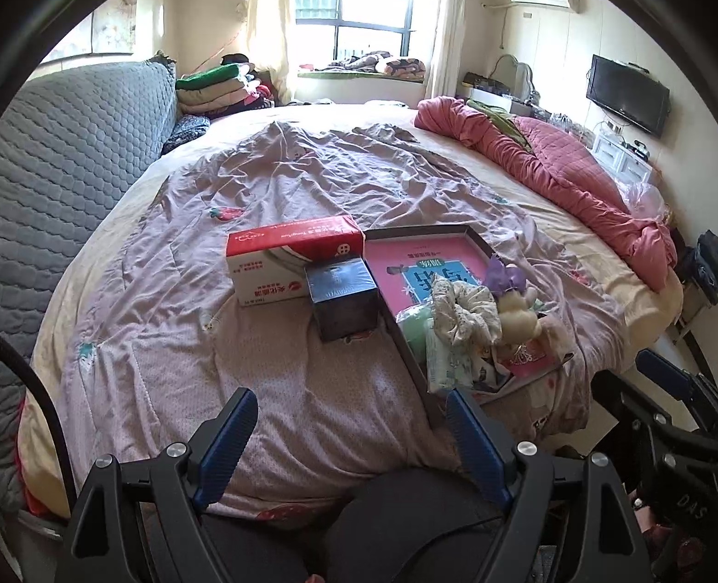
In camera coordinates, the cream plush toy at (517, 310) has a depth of 28.1 cm.
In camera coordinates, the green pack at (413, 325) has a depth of 29.7 cm.
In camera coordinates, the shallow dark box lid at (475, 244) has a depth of 48.1 cm.
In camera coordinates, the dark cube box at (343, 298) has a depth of 30.9 cm.
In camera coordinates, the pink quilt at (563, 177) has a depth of 70.7 cm.
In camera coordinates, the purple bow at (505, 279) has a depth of 29.7 cm.
